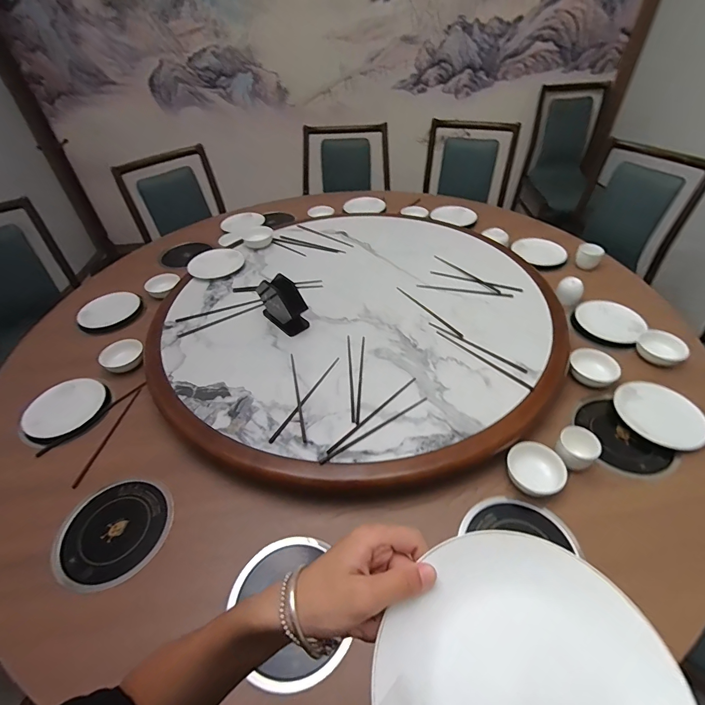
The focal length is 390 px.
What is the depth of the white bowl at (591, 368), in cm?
102.1
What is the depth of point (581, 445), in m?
0.799
